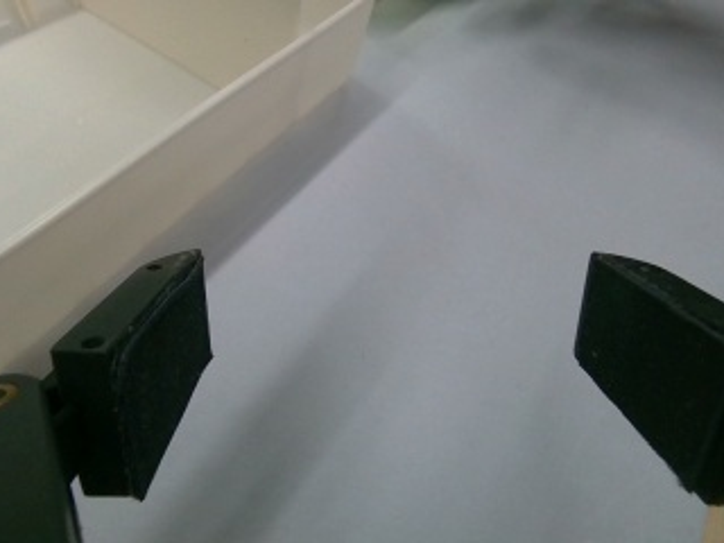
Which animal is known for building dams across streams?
Beavers are known for building dams across streams.
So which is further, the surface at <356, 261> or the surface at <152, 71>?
surface at <152, 71>
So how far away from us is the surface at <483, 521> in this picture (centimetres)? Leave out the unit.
14.3
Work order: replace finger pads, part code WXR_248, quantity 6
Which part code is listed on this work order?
WXR_248
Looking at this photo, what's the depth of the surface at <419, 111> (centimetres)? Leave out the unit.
22.9
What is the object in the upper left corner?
It is an open, cream-white box or tray with straight sides.
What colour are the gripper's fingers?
Black, or very dark green
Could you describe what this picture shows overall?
Two dark gripper fingers reach in from the left and right over a plain, pale bluish-grey surface. A cream-white open container with straight sides sits at the upper left. The space between the fingers is empty, and soft shadows fall across the surface.
